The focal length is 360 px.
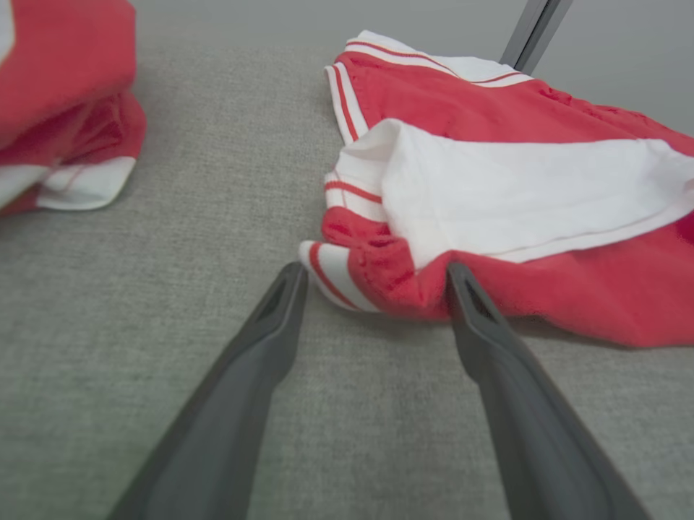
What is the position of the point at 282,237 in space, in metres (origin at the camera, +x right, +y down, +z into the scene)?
(-0.022, -0.008, 0.128)

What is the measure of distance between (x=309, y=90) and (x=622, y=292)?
18.5cm

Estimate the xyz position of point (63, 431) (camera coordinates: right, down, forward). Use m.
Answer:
(-0.065, 0.039, 0.087)

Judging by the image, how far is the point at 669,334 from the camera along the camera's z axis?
0.398 ft

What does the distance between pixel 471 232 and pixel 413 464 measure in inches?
2.88

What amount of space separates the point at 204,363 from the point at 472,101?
211 millimetres

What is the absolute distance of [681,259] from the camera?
13.4cm

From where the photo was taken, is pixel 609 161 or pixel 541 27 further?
pixel 541 27

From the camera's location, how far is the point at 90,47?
114mm

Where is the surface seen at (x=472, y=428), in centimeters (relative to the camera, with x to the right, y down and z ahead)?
(3.5, 4.8, 9.7)

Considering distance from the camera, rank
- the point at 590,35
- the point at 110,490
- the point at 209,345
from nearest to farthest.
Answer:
the point at 110,490
the point at 209,345
the point at 590,35

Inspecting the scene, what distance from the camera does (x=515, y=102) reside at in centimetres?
23.6

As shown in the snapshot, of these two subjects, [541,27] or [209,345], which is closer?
[209,345]

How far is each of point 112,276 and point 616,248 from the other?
178 millimetres

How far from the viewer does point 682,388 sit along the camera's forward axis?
0.367 feet

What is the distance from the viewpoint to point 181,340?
102 mm

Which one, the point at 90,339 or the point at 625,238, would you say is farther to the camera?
the point at 625,238

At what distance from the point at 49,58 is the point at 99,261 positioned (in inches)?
2.39

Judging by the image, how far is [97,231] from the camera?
4.71 inches

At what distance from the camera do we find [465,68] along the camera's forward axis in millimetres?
260

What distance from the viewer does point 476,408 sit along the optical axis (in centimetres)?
10.0

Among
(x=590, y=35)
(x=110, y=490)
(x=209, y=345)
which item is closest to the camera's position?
(x=110, y=490)

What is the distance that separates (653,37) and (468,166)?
0.626 m
